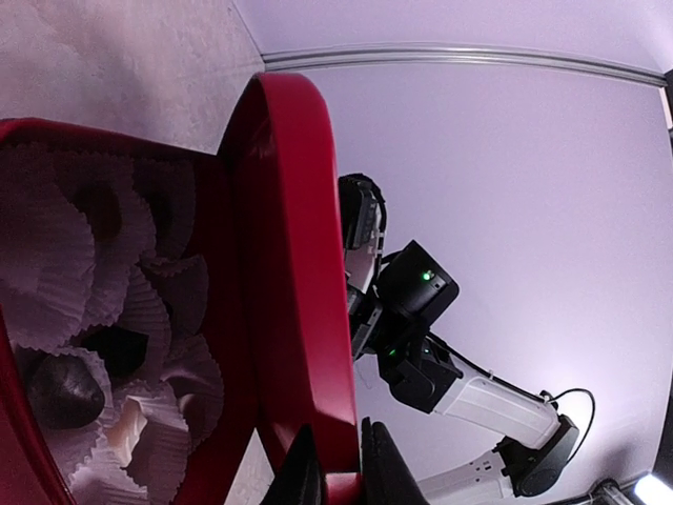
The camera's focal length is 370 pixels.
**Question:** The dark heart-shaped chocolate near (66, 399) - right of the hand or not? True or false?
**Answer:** False

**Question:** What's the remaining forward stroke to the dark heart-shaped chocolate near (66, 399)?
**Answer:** 1.1 centimeters

